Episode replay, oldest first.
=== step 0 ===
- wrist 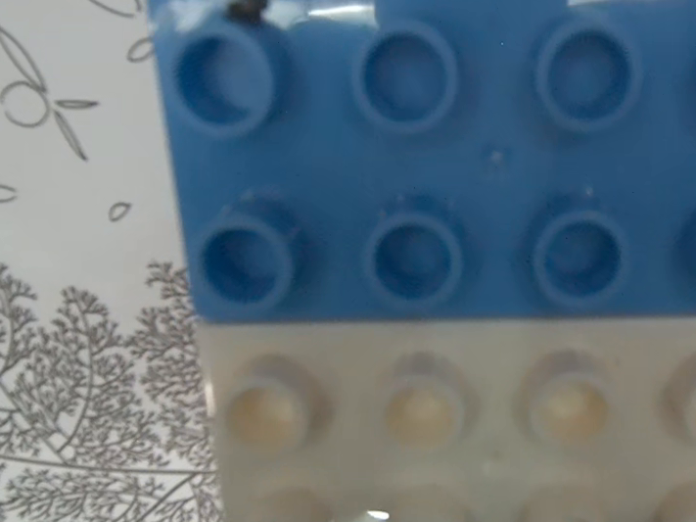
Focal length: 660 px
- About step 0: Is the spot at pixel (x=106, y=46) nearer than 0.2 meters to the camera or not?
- Yes.
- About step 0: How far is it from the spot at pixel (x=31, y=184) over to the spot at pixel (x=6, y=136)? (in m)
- Estimated: 0.007 meters.
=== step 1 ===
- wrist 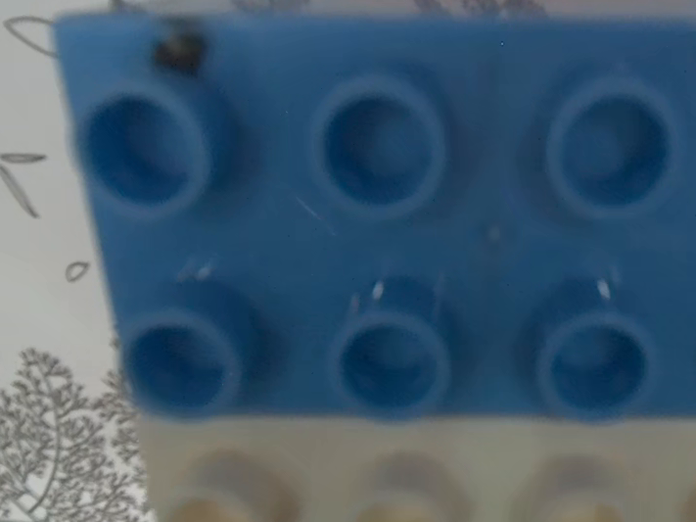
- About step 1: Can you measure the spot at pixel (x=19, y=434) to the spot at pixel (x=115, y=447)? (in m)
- Around 0.013 meters.
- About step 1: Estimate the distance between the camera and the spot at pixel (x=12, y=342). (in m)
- 0.101 meters.
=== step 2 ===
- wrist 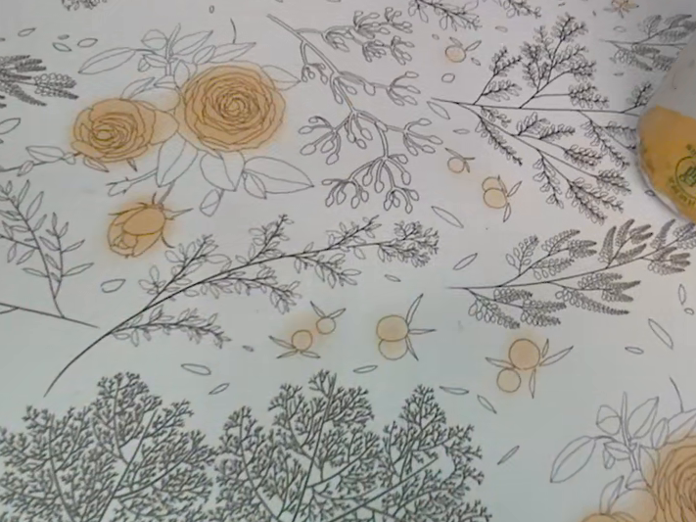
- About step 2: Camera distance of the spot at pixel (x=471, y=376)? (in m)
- About 0.225 meters from the camera.
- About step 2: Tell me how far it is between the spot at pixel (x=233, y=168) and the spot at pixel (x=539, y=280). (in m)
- That's roughly 0.121 meters.
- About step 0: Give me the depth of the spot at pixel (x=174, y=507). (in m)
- That's 0.132 meters.
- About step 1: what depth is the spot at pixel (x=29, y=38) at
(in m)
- 0.083 meters, roughly.
